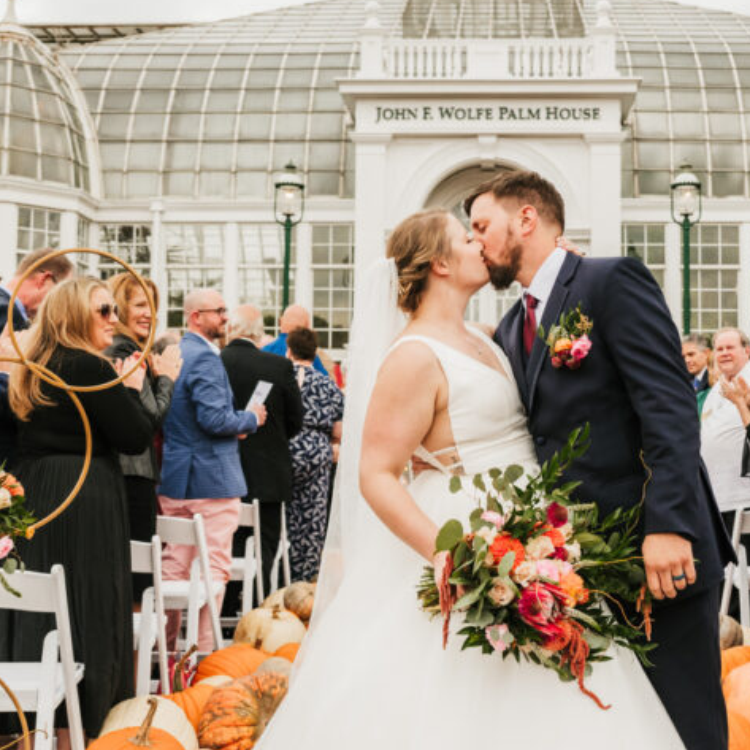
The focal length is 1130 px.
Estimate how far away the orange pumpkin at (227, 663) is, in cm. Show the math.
Edge pixels: (198, 663), (269, 656)
Real size ≈ 33.5 cm
Size in pixels = √((269 - 198)² + (663 - 656)²) = 71 px
Depth = focal length · real size / size in pixels = 1130 · 33.5 / 71 = 533.2 cm
